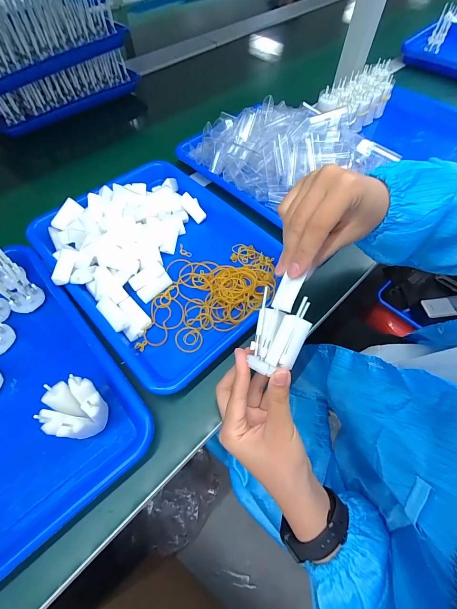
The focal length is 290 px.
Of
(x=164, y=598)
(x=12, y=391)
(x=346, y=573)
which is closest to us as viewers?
(x=346, y=573)

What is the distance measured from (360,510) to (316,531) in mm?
58

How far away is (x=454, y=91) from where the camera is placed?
65.9 centimetres

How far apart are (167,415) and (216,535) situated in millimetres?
749

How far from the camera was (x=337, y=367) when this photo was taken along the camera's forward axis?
0.40 metres

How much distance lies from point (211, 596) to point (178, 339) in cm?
78.2

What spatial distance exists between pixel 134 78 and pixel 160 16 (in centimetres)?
72.0

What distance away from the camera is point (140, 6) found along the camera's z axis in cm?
102.5

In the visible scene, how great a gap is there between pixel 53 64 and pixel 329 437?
81.4 centimetres

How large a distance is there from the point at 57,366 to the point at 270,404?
246 mm

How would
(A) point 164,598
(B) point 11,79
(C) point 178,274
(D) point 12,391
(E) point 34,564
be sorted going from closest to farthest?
(E) point 34,564 < (D) point 12,391 < (C) point 178,274 < (B) point 11,79 < (A) point 164,598

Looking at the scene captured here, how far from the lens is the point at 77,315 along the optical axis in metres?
0.34

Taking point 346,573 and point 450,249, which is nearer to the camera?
point 346,573

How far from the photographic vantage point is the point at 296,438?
246mm

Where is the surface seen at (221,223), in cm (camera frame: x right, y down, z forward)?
(-1.1, -12.4, 44.1)

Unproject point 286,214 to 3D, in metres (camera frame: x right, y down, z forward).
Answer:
(0.053, -0.082, 0.263)

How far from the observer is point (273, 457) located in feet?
0.80

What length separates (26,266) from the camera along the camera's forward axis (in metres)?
0.38

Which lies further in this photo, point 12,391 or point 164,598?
point 164,598

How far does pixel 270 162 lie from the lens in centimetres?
46.1

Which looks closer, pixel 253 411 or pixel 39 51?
pixel 253 411

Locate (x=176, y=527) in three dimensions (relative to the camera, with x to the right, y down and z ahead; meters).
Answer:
(-0.137, 0.592, 0.762)

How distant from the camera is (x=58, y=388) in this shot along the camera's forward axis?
0.863ft
